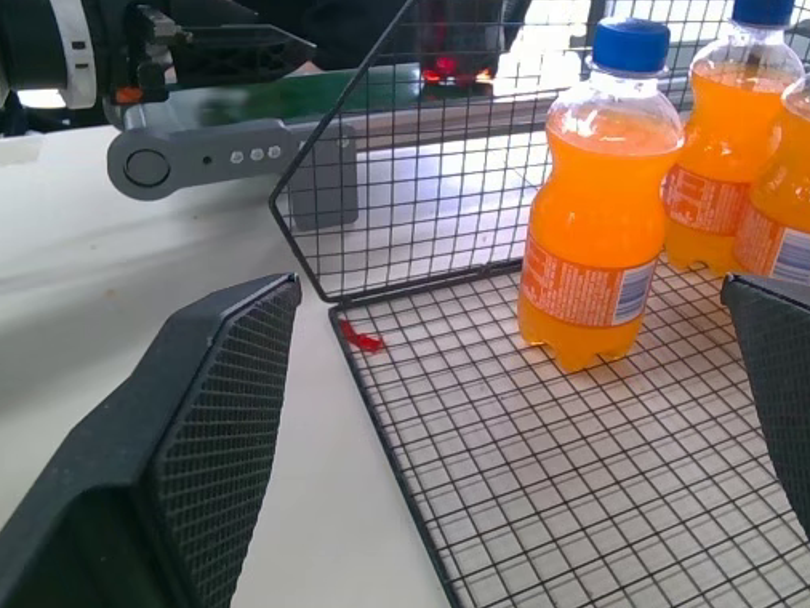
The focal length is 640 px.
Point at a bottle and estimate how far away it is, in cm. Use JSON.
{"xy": [613, 130], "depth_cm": 25.2}
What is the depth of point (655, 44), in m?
0.242
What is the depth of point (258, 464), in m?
0.080
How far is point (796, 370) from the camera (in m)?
0.080
